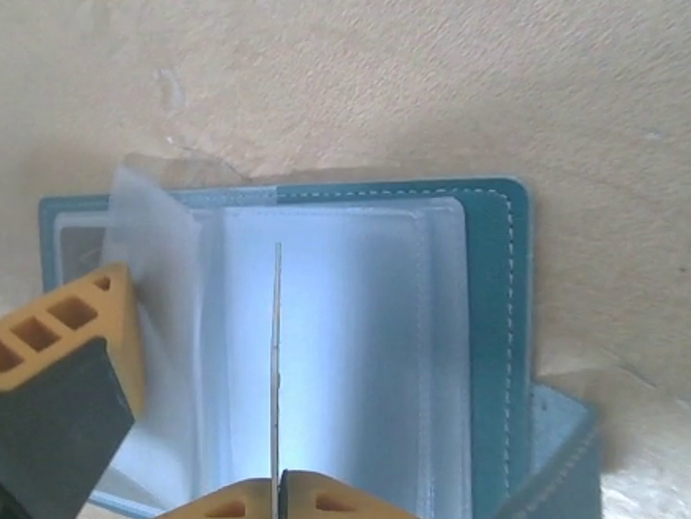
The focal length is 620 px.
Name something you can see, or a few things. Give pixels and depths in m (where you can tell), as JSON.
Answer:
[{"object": "holder", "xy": [497, 301], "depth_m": 0.129}, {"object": "card", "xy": [277, 364]}]

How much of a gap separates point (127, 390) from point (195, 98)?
0.079 meters

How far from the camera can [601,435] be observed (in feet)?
0.407

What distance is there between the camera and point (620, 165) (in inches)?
4.62

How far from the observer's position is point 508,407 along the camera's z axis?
13.1 centimetres

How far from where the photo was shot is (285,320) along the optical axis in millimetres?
156

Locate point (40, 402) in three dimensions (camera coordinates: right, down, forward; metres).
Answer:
(-0.065, 0.030, 0.125)

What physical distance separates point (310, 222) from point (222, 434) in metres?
0.068

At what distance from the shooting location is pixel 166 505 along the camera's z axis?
0.190 meters

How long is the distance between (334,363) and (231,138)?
0.207 ft

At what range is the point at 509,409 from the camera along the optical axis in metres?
0.131

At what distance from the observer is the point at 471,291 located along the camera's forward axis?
0.429 feet

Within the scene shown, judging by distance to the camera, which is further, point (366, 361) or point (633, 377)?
point (366, 361)

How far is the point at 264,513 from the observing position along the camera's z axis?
0.077m

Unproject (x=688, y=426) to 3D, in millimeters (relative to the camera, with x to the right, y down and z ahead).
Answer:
(61, 30, 117)

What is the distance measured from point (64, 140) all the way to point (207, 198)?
6.6cm

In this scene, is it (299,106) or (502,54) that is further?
(299,106)

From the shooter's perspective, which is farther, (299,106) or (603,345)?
(299,106)
